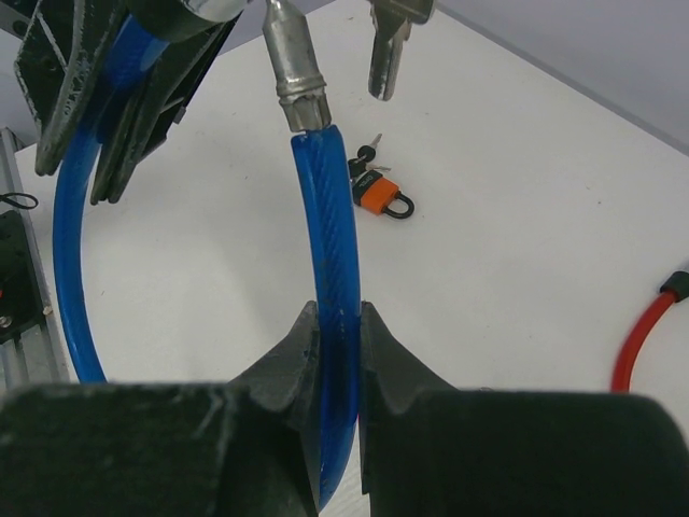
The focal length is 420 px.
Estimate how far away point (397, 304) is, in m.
0.426
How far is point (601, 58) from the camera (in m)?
0.540
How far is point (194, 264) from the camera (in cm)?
48.5
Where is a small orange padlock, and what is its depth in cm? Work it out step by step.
Position in the image: (374, 191)
Edge pixels: (356, 182), (412, 210)
Size in pixels = sqrt((412 - 356)^2 + (210 - 182)^2) = 63 px
Actual size: about 7.3 cm
Distance = focal length * actual size / size in pixels = 420 * 7.3 / 63 = 48.7 cm
